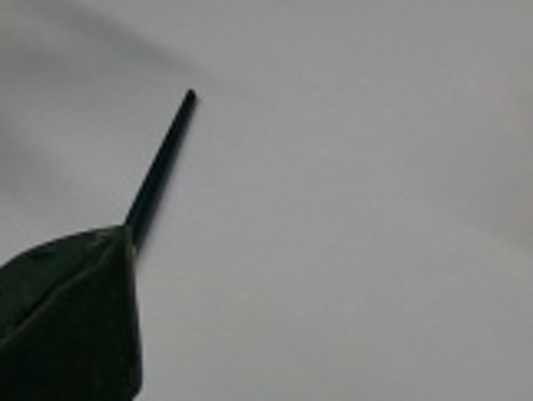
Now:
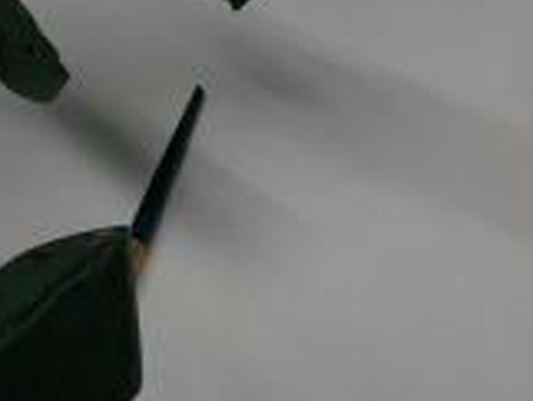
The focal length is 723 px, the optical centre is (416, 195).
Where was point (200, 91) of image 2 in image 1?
[192, 95]
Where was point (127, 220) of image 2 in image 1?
[121, 219]
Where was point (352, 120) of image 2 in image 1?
[344, 126]
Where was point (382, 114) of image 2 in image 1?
[374, 120]
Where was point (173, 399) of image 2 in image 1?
out of view
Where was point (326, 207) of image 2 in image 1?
[317, 211]
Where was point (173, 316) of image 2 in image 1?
[163, 319]
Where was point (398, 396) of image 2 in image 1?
[388, 400]
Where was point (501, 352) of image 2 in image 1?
[490, 358]
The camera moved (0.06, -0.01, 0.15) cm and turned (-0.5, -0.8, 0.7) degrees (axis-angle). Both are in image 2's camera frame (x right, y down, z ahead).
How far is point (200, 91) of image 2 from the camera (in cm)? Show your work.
Match in image 1: (192, 95)
Lens distortion: small
Corrected for the turn = (192, 95) rotated by (0.5, 0.8, -0.7) degrees = (202, 92)
Parallax in x = 202 − 200 = 2 px, too small to triangulate
Depth by eye ≈ 33.8 cm
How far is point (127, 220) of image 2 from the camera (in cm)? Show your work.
Match in image 1: (121, 219)
Lens distortion: small
Corrected for the turn = (121, 219) rotated by (0.5, 0.8, -0.7) degrees = (133, 216)
Parallax in x = 133 − 127 = 6 px, too small to triangulate
Depth by eye ≈ 27.0 cm
